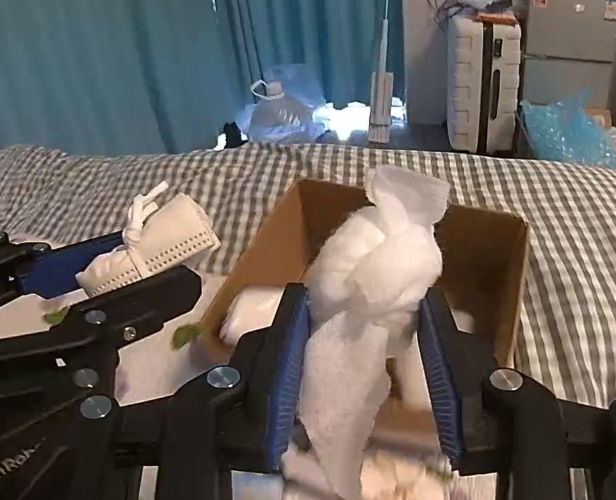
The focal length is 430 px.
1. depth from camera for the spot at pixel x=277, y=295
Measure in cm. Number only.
30
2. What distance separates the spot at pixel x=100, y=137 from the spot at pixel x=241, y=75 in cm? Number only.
105
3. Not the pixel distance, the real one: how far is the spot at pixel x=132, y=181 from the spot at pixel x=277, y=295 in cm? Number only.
46
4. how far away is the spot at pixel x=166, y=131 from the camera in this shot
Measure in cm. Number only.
174
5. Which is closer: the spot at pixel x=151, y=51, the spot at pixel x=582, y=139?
spot at pixel x=582, y=139
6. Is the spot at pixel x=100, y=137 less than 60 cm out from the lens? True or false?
False
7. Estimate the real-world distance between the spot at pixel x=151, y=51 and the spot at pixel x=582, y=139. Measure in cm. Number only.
165
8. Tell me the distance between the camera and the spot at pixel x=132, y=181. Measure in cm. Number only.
65
